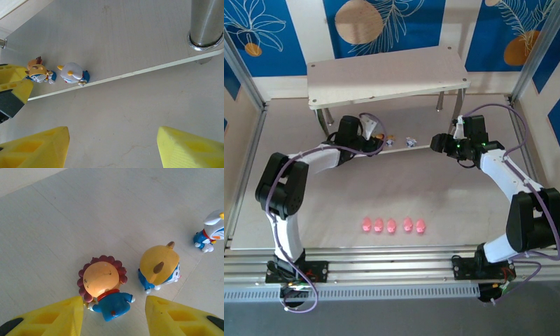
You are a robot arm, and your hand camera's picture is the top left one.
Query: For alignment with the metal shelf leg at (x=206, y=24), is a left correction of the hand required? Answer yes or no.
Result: No
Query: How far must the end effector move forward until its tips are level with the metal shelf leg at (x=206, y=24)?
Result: 4.6 centimeters
